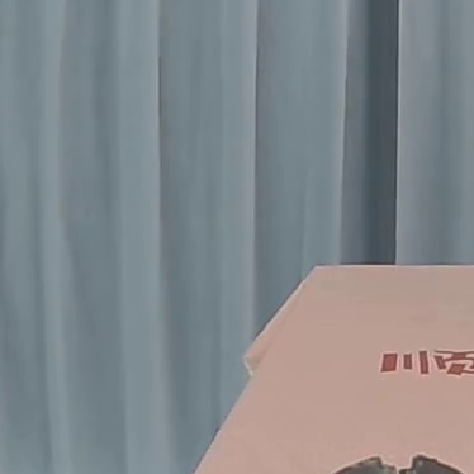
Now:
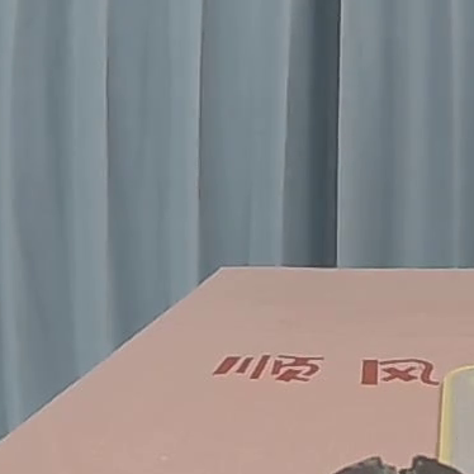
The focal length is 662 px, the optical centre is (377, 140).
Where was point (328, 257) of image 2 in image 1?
[387, 256]
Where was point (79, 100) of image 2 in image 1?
[129, 100]
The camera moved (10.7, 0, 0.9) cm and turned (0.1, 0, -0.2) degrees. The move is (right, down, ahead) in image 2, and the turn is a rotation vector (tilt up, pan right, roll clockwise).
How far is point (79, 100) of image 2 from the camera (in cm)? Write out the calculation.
Same point in image 1: (129, 100)
Lens distortion: too large to triangulate
Depth ≈ 126.0 cm
